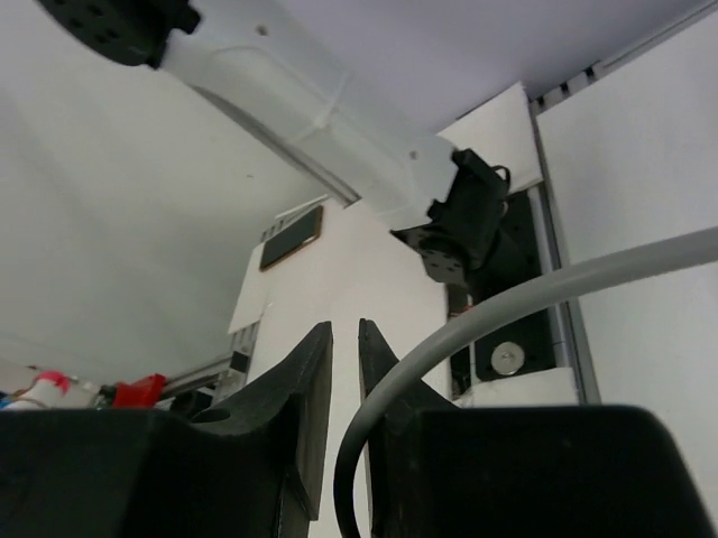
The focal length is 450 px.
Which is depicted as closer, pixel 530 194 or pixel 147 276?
pixel 530 194

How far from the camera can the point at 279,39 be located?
25.7 centimetres

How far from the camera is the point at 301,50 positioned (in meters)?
0.264

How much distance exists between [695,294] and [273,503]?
34.6cm

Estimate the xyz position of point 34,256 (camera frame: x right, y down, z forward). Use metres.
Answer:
(-0.799, -0.039, 1.072)

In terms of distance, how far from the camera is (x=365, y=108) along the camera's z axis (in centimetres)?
28.4

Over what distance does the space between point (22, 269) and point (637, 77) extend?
133.7 centimetres

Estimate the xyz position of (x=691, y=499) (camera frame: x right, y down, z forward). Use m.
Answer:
(0.022, 0.015, 0.029)

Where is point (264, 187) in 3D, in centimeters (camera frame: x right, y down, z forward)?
(-19.1, -16.6, 87.2)

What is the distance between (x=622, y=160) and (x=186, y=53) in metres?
0.372

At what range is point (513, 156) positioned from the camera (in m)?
0.505

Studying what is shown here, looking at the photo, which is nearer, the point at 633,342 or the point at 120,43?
the point at 120,43

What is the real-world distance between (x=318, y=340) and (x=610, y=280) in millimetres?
76

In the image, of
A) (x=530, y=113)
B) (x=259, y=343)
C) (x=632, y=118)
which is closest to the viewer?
(x=632, y=118)

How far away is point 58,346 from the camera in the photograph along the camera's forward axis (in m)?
1.451

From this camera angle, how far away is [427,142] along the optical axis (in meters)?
0.309

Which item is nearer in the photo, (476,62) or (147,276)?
(476,62)

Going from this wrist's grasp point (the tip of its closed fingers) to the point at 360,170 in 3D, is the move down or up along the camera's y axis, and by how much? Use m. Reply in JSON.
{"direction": "up", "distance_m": 0.088}

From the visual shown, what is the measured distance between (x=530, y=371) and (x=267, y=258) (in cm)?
61.7

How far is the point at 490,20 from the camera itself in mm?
517

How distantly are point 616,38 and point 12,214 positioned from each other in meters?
1.158

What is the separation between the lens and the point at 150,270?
3.649 feet

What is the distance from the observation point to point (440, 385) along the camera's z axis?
0.430m

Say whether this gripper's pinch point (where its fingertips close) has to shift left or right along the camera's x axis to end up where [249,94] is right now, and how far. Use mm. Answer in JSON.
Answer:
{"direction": "left", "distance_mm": 62}

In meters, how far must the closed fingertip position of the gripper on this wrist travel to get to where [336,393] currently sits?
0.402

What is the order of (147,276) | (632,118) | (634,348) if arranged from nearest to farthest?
(634,348) < (632,118) < (147,276)

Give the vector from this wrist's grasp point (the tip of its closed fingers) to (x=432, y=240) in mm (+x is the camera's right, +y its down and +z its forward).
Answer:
(61, -44, 199)
